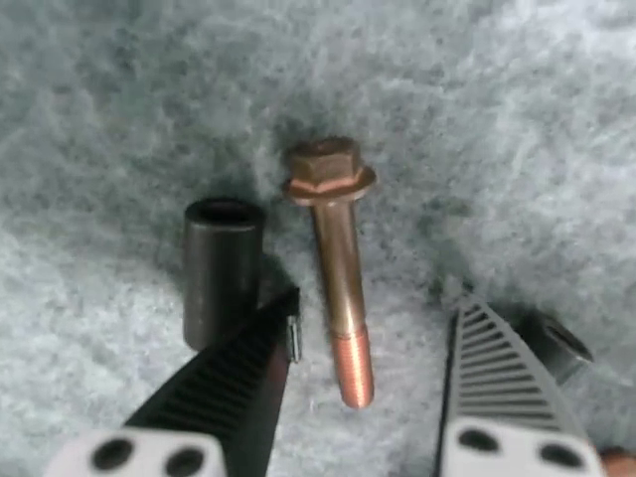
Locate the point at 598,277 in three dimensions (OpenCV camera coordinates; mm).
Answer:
(71, 10, 113)

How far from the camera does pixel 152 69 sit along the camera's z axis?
9.5 centimetres

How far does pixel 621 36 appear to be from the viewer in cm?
9.0

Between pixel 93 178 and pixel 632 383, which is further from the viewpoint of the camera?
pixel 632 383

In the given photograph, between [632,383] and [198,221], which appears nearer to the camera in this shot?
[198,221]

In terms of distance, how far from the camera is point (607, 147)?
0.329 feet

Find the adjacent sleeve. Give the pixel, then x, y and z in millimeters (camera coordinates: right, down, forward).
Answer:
[221, 268], at (-21, 7, 99)

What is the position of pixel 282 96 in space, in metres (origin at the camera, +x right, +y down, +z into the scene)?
(-0.008, -0.030, 0.097)

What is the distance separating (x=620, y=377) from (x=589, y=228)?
0.159ft

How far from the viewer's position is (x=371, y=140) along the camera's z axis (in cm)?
10.0

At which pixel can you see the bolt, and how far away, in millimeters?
(336, 288), 110 millimeters

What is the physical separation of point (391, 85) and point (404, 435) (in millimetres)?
101

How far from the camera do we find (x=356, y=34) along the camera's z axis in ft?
0.299

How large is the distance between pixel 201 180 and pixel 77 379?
0.071m

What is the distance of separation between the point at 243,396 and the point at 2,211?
7.3 centimetres

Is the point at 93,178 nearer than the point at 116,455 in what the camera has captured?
No

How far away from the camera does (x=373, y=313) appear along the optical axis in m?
0.118

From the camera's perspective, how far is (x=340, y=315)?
4.47 inches

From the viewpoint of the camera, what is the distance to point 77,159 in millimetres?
102
